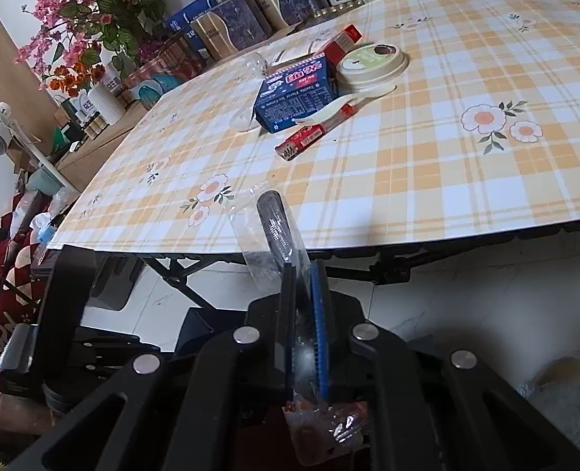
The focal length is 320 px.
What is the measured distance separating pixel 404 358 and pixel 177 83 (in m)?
0.957

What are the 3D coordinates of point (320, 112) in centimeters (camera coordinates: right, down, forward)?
(2.9, -11.7, 28.7)

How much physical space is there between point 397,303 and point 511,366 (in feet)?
0.963

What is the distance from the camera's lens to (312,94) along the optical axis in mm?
290

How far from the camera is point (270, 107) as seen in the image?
306mm

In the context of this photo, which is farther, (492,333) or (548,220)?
(492,333)

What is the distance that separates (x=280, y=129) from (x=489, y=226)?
239 mm

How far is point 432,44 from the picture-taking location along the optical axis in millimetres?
305

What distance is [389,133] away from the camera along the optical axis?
0.245 m

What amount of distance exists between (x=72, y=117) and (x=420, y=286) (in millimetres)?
1887

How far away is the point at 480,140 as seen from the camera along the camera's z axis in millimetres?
193

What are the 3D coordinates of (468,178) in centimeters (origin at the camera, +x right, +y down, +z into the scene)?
(11.6, -3.5, 18.1)

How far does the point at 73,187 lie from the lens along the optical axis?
153.4cm

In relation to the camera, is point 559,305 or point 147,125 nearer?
point 559,305

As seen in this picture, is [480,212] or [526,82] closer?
[480,212]

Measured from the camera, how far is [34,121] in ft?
4.631

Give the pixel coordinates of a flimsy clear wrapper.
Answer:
(272, 217)

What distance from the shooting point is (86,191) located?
1.935 feet
